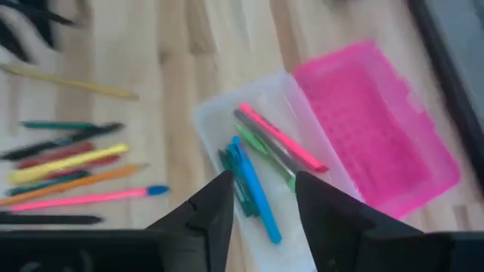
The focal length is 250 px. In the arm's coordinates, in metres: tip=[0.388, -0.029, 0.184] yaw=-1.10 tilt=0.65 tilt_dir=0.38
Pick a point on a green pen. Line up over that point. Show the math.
Green pen: at (258, 144)
Spot straight below the gripper: (240, 199)
Offset right in the picture ≈ 0.021 m
Offset up in the picture ≈ 0.068 m
Picture right, in the arm's axes = (cos(yaw), sin(yaw)) = (cos(-1.10), sin(-1.10)) = (0.454, -0.891)
Picture up, in the arm's axes = (-sin(yaw), cos(yaw)) = (0.891, 0.454)
Move = offset right · picture right + offset up · picture up = 0.021 · (0.454, -0.891) + 0.068 · (0.891, 0.454) = (0.070, 0.012) m
Goal = tip + move = (0.388, -0.029) + (0.070, 0.012) = (0.458, -0.017) m
Length of the move = √(0.070² + 0.012²) = 0.071 m
Already lined up (within 0.02 m)? 0.071 ≥ 0.02, so no
